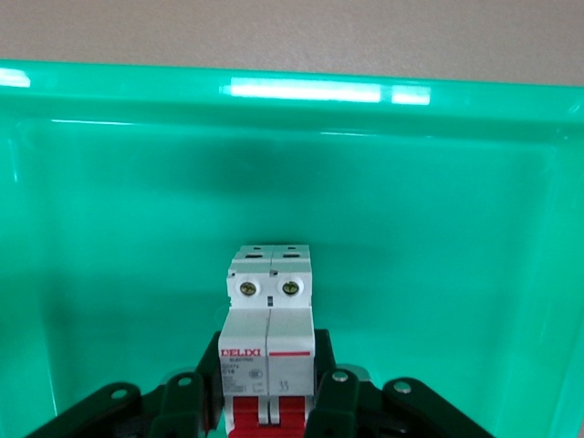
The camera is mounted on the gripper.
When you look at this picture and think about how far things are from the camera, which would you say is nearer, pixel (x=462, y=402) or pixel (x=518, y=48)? pixel (x=518, y=48)
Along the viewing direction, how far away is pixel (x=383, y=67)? 17.4 centimeters
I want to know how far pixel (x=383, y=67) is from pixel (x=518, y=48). 6.6 centimeters
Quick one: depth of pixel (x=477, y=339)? 21.2 centimeters
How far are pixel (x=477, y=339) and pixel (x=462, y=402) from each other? 4.7 centimeters
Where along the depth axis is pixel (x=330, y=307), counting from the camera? 20.7 centimeters
